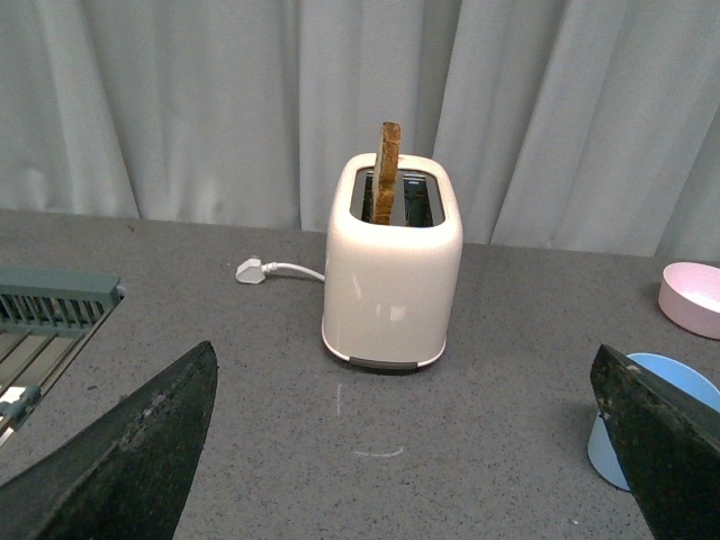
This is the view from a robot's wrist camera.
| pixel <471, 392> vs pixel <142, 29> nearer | pixel <471, 392> |
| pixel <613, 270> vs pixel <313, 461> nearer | pixel <313, 461> |
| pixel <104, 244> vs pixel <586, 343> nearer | pixel <586, 343> |
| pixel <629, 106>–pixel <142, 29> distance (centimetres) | 66.4 |
